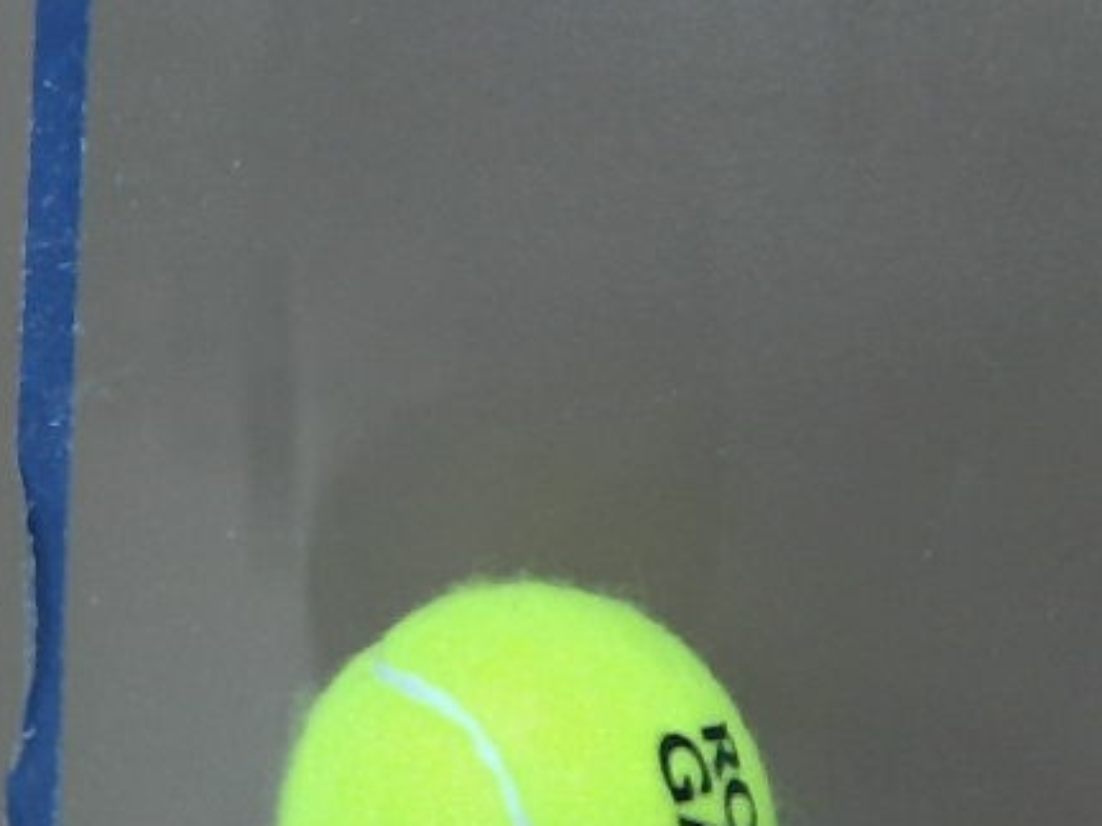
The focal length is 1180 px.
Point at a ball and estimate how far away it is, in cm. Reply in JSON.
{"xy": [529, 730], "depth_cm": 14.8}
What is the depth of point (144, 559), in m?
0.21
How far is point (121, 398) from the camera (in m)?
0.21
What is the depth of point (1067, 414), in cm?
19.1
